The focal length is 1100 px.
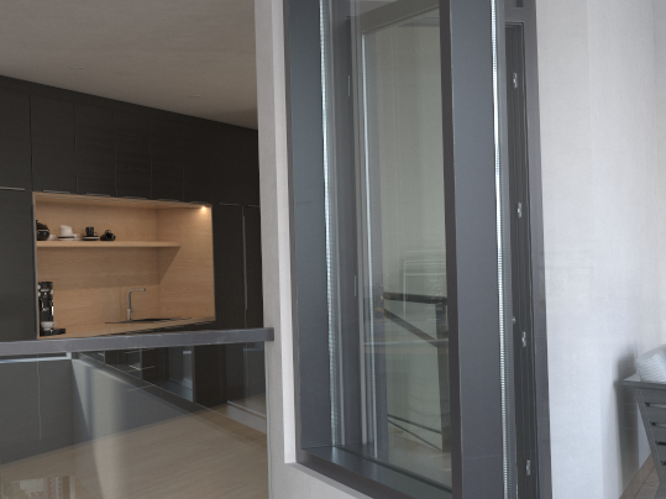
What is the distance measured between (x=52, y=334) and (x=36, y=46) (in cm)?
231

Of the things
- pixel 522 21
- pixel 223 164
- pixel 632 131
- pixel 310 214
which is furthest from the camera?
pixel 223 164

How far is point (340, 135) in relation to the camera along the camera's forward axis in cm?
392

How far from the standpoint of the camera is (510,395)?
2.88 m

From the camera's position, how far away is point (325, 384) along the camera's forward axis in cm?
405

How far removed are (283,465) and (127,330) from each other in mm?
5051

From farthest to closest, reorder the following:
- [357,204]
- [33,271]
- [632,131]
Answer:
[33,271] → [357,204] → [632,131]

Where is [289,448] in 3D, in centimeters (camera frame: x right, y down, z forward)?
(-16, 74, 406)

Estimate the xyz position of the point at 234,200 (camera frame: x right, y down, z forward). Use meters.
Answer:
(-0.96, -0.47, 10.65)

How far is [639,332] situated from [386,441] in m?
1.40

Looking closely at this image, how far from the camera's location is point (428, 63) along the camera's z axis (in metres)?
3.28

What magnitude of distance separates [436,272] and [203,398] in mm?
1215

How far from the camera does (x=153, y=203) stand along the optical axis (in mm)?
9390

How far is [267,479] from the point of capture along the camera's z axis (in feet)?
13.6

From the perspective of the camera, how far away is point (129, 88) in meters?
8.37

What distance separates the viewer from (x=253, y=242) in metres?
11.0

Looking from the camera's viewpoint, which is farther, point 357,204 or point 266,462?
point 266,462

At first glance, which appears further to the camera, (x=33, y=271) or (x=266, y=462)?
(x=33, y=271)

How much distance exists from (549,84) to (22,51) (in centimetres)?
488

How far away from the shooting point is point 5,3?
557 cm

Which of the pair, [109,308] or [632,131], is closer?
[632,131]

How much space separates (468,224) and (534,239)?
0.20 m

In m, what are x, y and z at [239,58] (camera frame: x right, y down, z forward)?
(-0.62, -1.26, 7.29)
